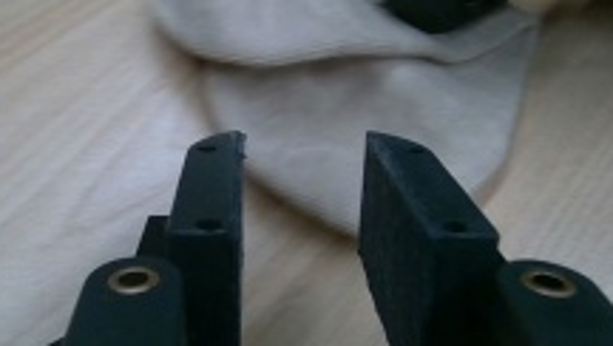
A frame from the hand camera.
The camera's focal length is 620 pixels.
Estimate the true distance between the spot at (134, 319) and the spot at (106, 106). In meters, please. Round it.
Best guess: 0.10 meters.
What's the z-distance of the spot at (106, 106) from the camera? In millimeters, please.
Its depth is about 147 millimeters.
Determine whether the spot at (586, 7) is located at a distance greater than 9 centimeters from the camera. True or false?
True
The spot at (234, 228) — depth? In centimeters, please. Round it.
That's 7 centimeters.
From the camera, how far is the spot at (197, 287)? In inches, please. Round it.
Depth: 3 inches.
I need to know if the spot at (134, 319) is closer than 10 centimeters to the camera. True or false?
True
